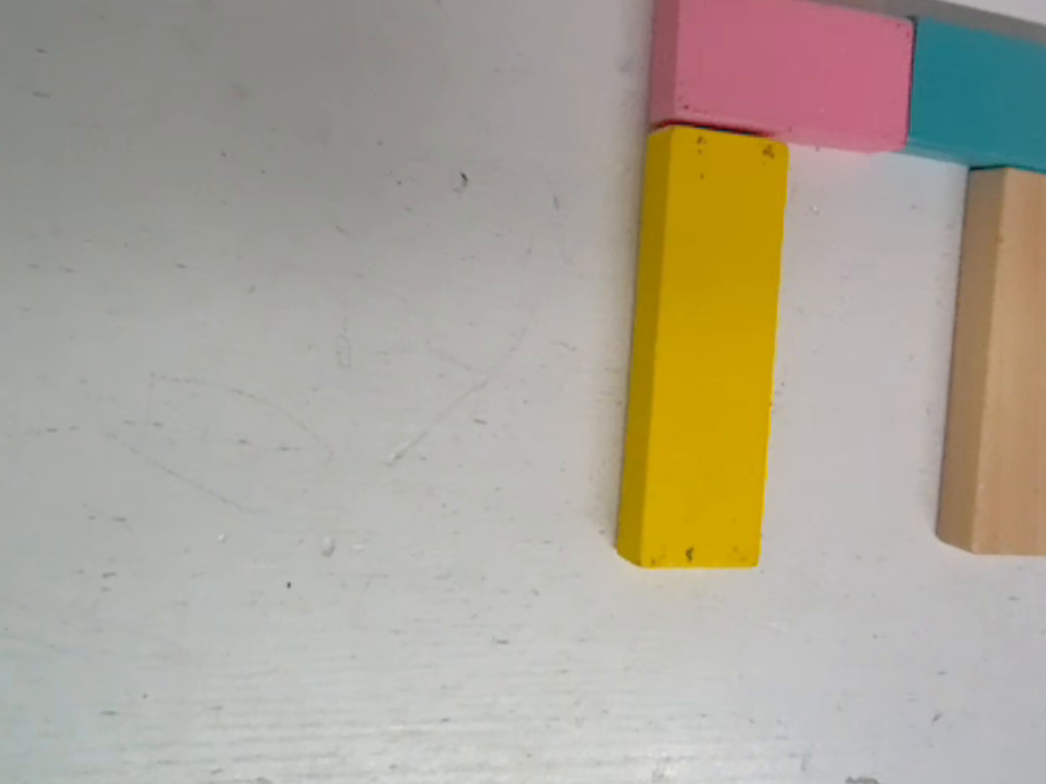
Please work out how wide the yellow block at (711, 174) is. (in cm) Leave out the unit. 3.1
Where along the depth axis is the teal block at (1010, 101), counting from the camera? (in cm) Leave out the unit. 25.6
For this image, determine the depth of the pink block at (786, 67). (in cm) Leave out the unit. 23.5
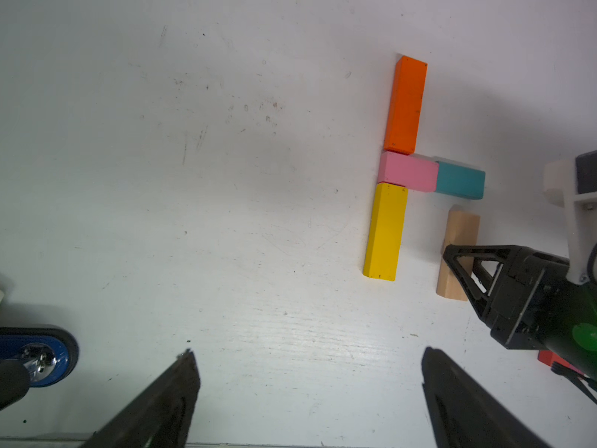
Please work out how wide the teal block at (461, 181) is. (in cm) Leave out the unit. 3.0
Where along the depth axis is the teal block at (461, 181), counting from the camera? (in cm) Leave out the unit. 26.3
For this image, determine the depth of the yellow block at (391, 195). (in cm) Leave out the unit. 24.6
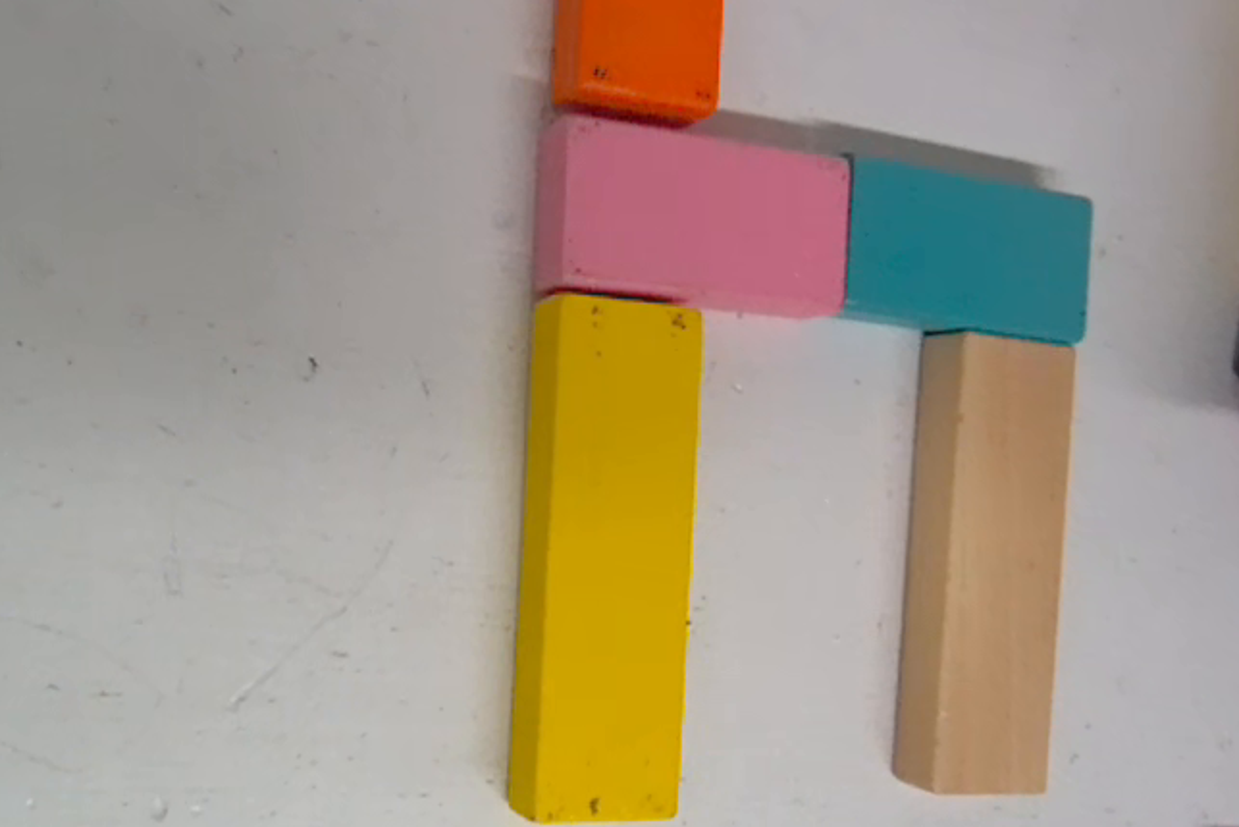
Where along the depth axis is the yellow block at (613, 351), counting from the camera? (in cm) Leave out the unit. 23.2
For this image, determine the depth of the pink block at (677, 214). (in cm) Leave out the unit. 23.5
